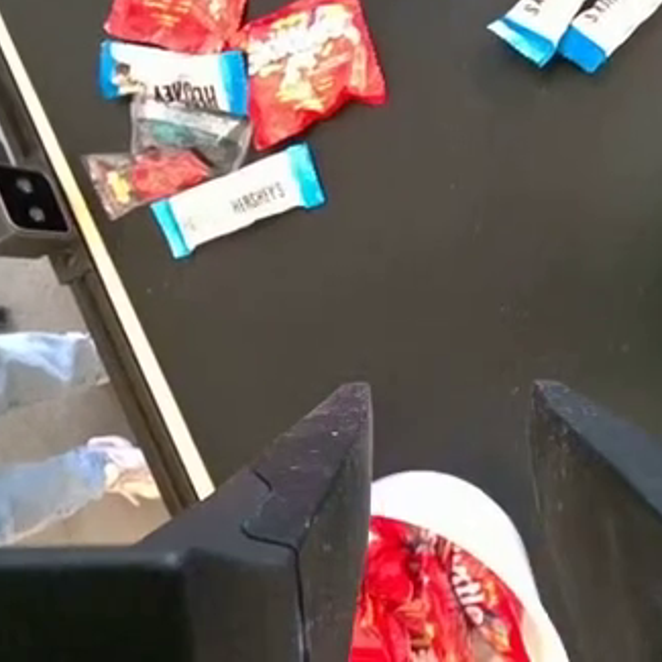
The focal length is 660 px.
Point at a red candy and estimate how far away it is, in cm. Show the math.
Position in the image: (310, 51)
Endpoints: (251, 84), (369, 38)
Apparent size = sqrt((369 - 251)^2 + (84 - 38)^2) = 127 px
True size: about 6.7 cm
Depth = focal length * true size / apparent size = 660 * 6.7 / 127 = 34.8 cm
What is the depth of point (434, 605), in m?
0.312
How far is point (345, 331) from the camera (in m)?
0.362
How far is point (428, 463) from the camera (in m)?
0.352
